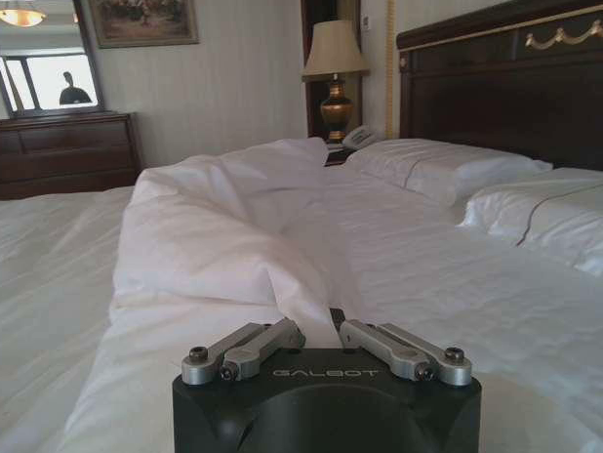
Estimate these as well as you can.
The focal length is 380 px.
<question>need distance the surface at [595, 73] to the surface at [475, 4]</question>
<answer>0.64 m</answer>
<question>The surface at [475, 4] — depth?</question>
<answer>1.56 m</answer>
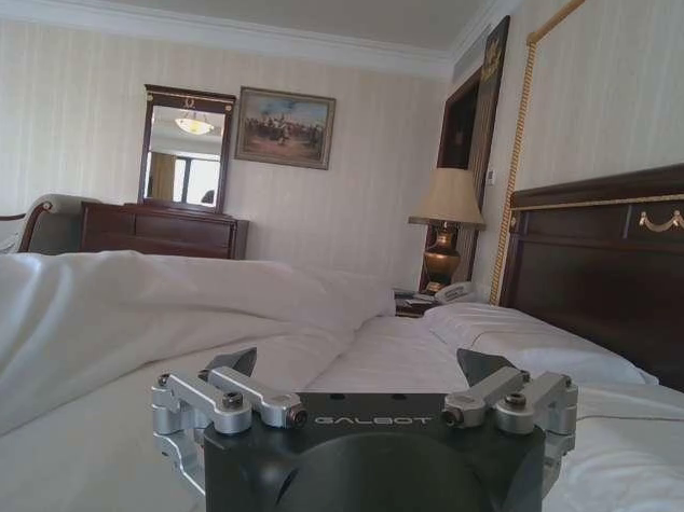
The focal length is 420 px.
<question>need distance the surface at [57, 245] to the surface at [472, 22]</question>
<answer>3.43 m</answer>
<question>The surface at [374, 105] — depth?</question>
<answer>3.62 m</answer>
